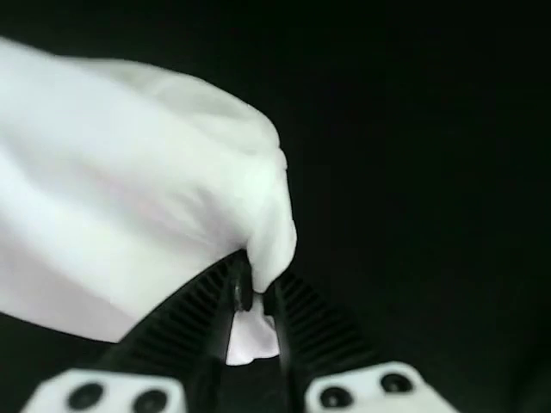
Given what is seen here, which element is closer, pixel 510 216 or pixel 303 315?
pixel 303 315

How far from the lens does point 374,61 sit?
0.21 m

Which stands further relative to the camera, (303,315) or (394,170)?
(394,170)

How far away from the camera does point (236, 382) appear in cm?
21.8

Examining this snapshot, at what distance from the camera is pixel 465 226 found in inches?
8.59

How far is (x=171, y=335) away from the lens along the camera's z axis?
93 mm

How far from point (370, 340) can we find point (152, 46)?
0.580ft

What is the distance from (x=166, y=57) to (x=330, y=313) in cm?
15.9

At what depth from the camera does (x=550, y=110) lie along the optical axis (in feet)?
0.71

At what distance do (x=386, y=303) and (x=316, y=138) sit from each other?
0.10 meters

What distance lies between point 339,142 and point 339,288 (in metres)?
0.08

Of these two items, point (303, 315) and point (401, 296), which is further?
point (401, 296)

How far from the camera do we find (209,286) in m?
0.11

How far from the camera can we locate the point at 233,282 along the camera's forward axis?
11.9cm

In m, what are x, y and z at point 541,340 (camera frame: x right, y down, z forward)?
(0.157, 0.081, 0.227)

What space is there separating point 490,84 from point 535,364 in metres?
0.16

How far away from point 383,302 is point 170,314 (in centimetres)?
15.1

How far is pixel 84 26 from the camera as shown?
19.8 cm

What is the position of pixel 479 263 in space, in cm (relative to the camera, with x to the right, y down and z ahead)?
(11.7, 3.5, 22.1)

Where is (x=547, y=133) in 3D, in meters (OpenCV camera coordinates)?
(0.153, -0.037, 0.217)

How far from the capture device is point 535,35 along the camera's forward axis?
8.35 inches
